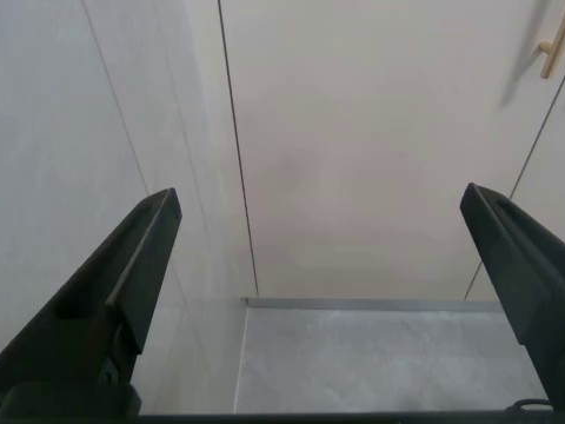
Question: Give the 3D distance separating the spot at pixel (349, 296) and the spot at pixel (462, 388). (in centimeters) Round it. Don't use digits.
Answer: Twenty-six centimetres.

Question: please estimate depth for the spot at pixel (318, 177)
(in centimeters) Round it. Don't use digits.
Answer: Fifty-four centimetres.

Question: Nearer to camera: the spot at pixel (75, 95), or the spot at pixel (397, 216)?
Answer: The spot at pixel (75, 95).

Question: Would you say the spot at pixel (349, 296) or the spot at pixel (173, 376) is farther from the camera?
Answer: The spot at pixel (349, 296).

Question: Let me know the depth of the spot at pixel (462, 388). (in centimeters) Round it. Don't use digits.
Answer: Sixty-seven centimetres.

